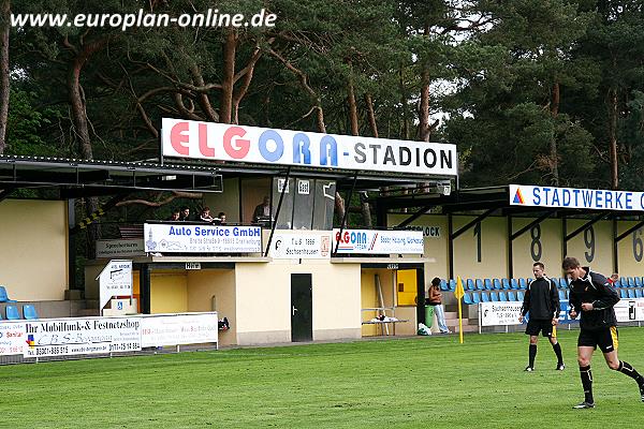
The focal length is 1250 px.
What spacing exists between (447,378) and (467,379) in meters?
0.52

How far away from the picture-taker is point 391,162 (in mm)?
40156

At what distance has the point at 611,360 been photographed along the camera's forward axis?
15.7 metres

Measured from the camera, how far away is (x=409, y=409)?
15641mm

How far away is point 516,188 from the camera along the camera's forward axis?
44938 millimetres

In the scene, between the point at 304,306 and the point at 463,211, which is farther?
the point at 463,211

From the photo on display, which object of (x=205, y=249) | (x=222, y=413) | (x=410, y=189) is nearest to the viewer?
(x=222, y=413)

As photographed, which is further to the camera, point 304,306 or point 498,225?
point 498,225

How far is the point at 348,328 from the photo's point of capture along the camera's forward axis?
1594 inches

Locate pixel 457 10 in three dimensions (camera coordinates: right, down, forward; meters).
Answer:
(6.07, -9.15, 55.97)

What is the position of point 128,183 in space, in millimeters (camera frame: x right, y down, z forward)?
(-5328, -841, 34406)

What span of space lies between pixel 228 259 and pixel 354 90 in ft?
44.4

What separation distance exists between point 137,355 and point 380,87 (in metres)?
19.6

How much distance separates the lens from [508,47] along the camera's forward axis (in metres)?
55.7

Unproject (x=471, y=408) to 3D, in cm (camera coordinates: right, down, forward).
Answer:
(186, 241, 1558)

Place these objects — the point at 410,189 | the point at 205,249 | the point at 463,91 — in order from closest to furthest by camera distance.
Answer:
the point at 205,249 < the point at 410,189 < the point at 463,91

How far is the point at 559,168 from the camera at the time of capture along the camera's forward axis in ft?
222

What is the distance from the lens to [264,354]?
31.3 m

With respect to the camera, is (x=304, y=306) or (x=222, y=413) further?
(x=304, y=306)

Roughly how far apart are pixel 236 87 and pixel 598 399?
3750 cm

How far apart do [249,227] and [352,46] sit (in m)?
11.2

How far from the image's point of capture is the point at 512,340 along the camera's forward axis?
35812 mm

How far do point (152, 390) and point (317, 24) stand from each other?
2678 centimetres
